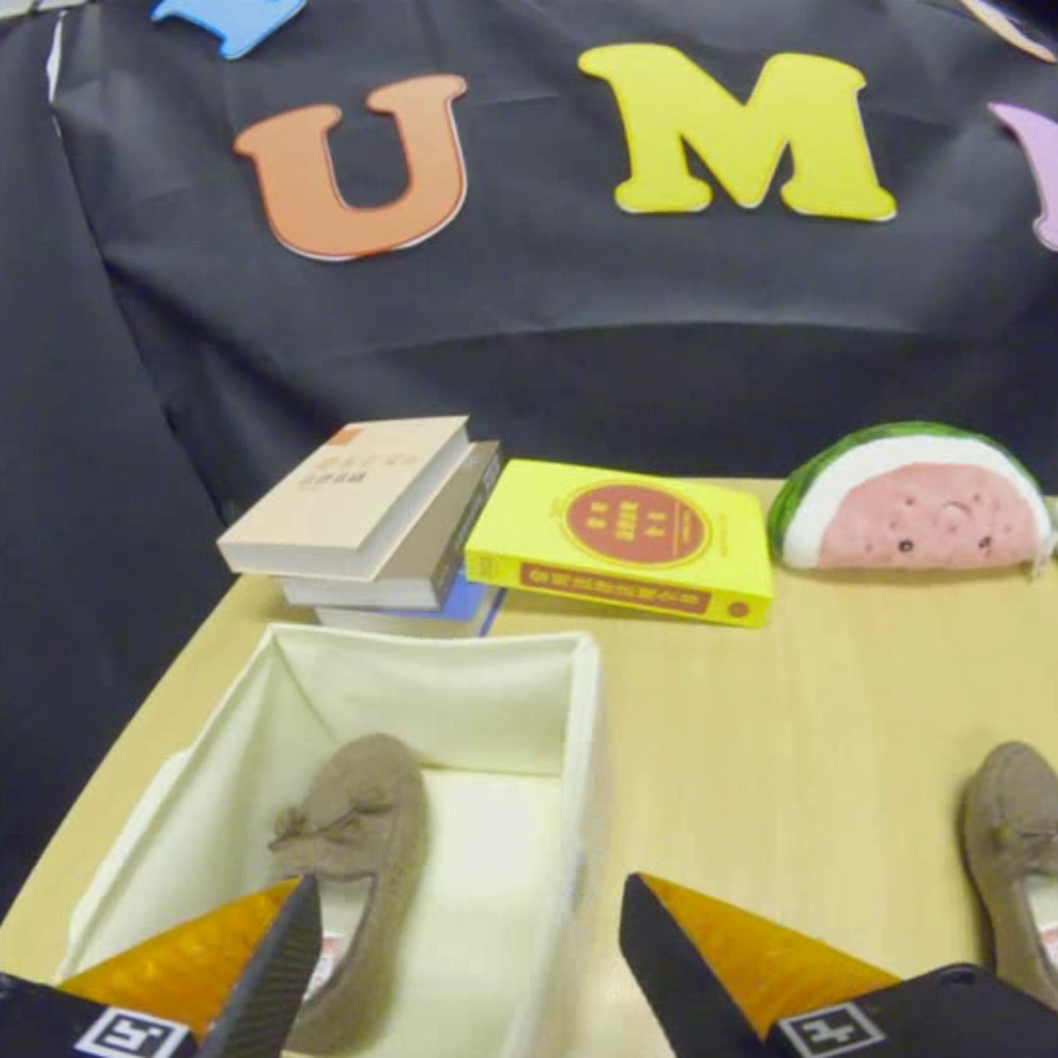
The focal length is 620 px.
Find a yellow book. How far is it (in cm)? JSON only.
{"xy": [627, 538], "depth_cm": 53.7}
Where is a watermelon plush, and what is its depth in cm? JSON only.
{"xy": [908, 503], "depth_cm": 45.6}
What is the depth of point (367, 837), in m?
0.317
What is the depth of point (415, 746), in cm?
39.1
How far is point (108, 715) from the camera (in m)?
0.896
